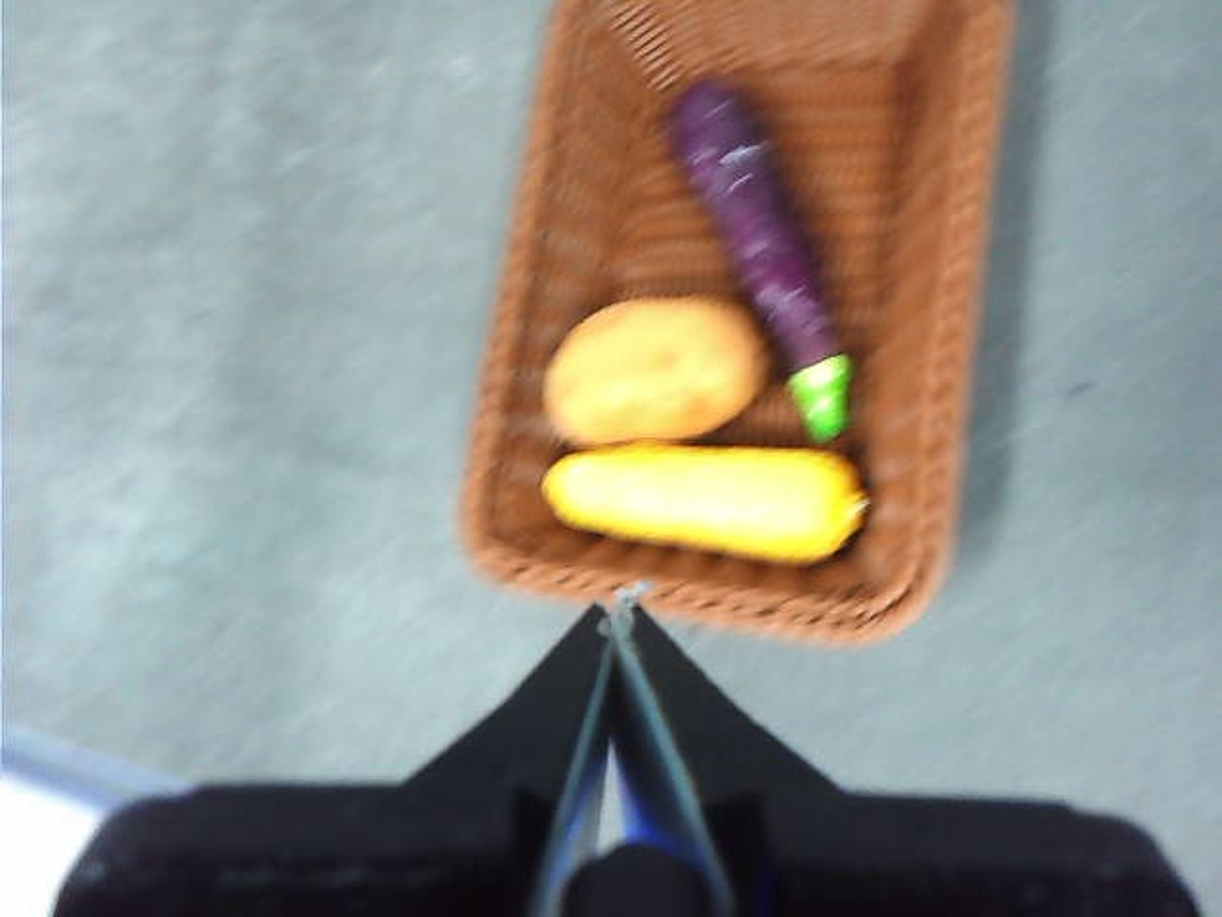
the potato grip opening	2 inches
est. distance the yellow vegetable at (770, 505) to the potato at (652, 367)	3 inches
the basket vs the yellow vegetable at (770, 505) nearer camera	the yellow vegetable
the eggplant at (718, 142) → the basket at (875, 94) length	4 inches
